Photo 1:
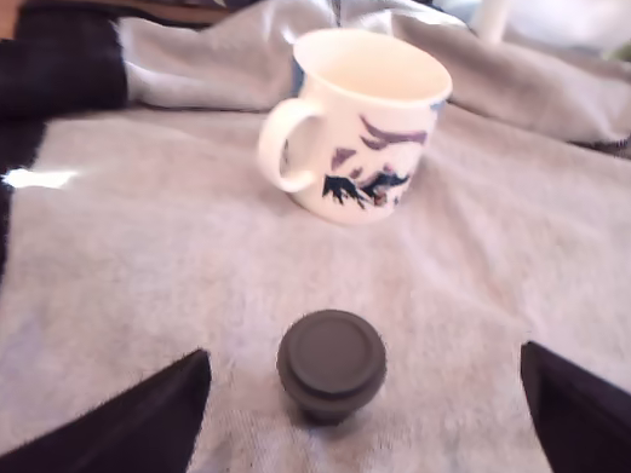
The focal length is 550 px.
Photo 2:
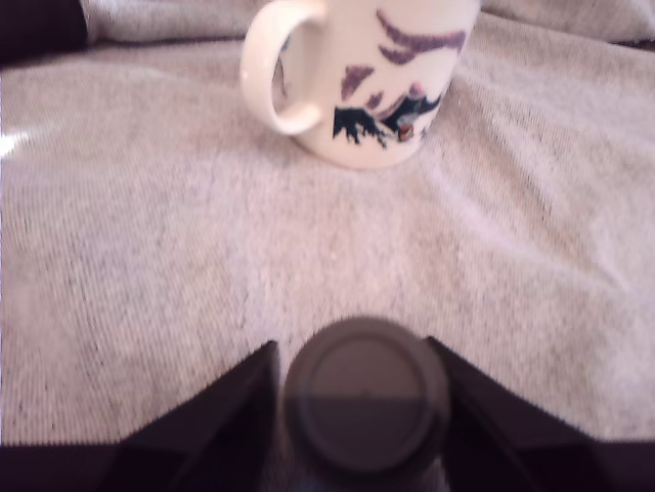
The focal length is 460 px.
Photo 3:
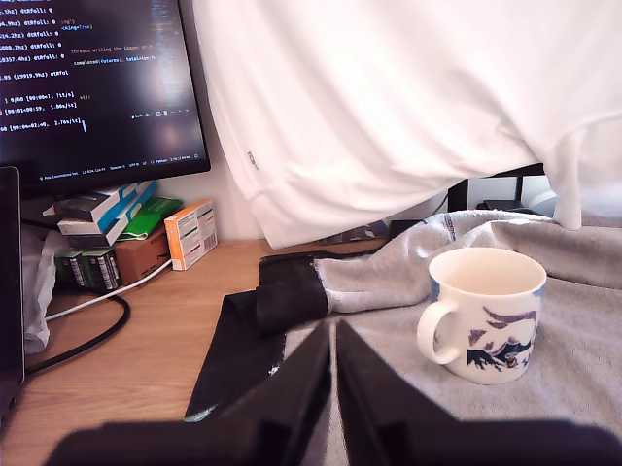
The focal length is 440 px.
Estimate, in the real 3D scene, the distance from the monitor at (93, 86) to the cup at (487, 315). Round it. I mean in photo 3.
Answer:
18 in
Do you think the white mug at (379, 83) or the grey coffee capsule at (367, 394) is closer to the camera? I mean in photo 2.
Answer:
the grey coffee capsule
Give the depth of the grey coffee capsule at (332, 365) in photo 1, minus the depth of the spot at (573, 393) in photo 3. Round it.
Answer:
-5 in
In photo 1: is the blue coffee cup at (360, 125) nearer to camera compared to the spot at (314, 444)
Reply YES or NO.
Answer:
NO
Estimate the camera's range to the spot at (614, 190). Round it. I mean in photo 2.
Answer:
8 in
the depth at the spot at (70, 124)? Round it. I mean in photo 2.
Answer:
8 in
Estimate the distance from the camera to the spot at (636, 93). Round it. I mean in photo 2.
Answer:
11 in
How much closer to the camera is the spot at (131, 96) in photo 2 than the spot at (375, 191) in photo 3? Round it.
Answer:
11 in
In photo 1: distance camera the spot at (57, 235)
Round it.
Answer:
10 in
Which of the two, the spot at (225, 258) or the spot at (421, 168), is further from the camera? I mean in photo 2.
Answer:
the spot at (421, 168)
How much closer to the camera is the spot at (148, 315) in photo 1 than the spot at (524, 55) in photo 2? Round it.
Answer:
2 in
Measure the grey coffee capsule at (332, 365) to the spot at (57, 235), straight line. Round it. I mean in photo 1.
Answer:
6 in
